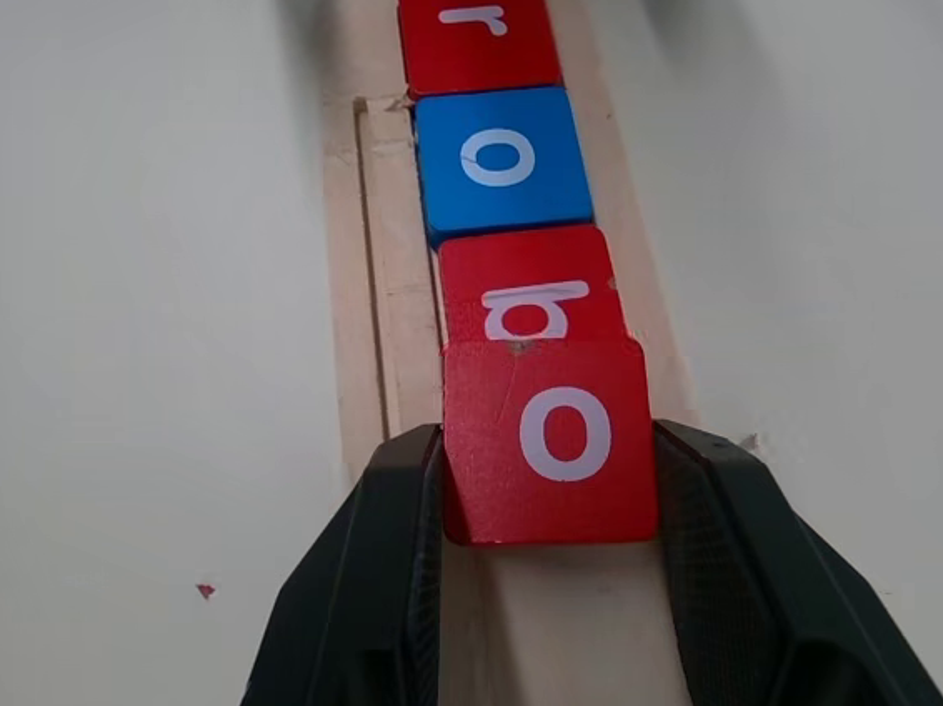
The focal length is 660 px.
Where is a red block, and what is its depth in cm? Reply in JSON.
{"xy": [475, 37], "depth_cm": 12.0}
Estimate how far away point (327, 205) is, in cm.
11.6
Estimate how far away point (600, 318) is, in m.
0.10
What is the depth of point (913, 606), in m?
0.10
